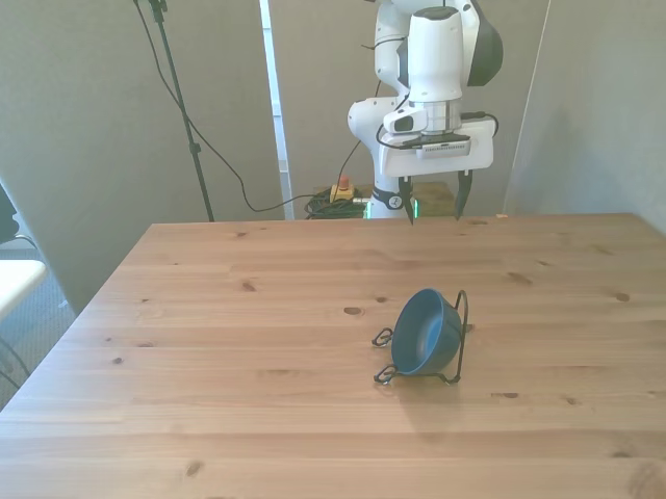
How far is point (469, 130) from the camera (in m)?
0.68
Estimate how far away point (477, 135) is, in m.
0.69
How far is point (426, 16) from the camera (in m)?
0.60
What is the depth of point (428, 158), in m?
0.70
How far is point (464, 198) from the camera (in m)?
0.74
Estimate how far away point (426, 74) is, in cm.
62.3
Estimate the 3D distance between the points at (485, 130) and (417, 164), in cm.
12.2
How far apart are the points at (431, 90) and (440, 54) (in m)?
0.05
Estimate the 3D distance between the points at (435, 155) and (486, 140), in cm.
8.7
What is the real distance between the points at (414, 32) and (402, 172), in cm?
21.6
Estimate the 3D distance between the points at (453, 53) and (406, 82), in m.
0.10
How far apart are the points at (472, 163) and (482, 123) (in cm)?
6.8
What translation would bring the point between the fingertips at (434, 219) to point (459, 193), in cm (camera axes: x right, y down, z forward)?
3.6, -4.5, -3.6
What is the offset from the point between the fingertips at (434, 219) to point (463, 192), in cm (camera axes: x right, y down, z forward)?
4.4, -4.6, -3.7
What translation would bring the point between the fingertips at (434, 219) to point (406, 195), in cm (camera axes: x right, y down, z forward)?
-6.0, -4.1, -3.4
